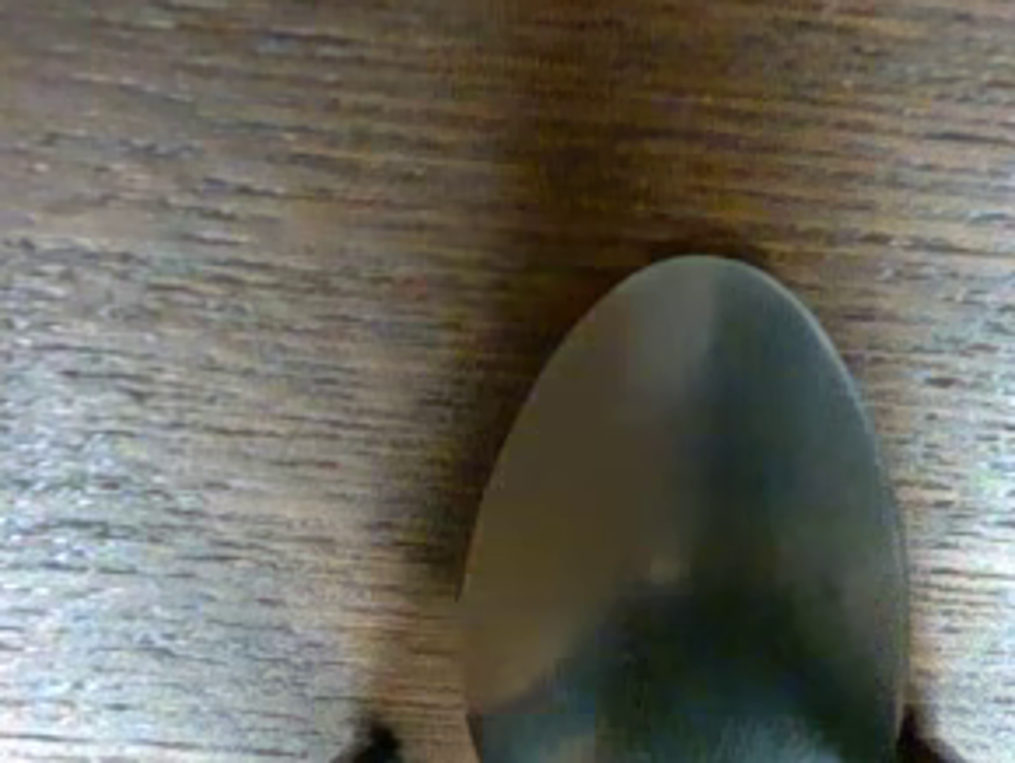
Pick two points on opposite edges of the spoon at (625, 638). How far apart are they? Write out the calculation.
Physical size ≈ 2.9 cm
Endpoints: (467, 638), (904, 638)
Size in the image = 904 - 467 = 437 px
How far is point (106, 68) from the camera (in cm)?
5.9
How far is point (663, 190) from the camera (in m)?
0.063
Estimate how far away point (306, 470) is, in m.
0.076
